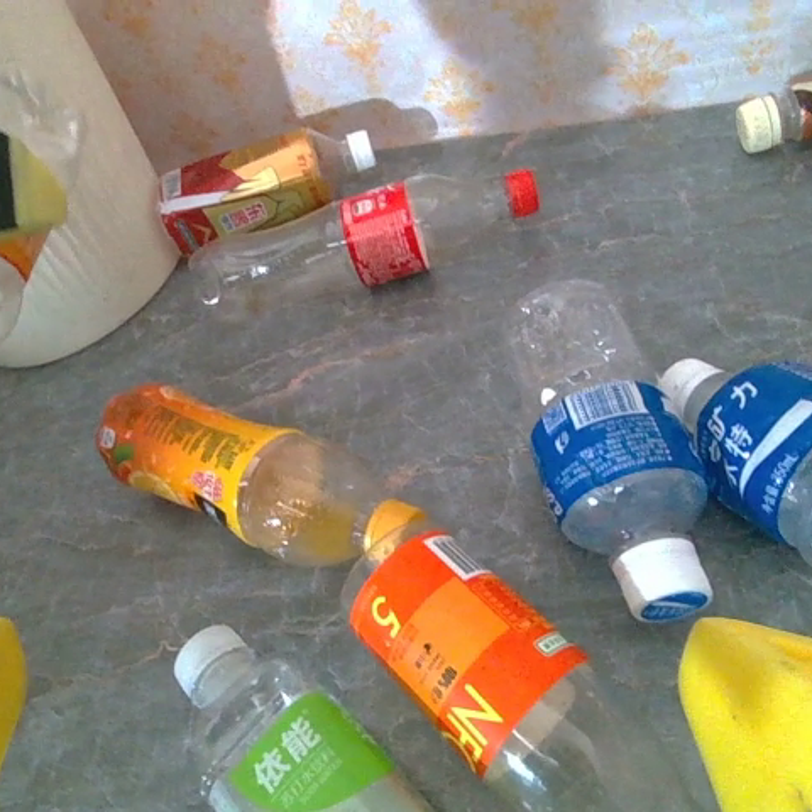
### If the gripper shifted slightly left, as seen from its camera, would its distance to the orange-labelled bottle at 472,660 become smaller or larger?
larger

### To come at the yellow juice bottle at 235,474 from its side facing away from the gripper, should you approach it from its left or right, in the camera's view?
left

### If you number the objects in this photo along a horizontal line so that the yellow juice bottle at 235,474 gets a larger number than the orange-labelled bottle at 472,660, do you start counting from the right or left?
right

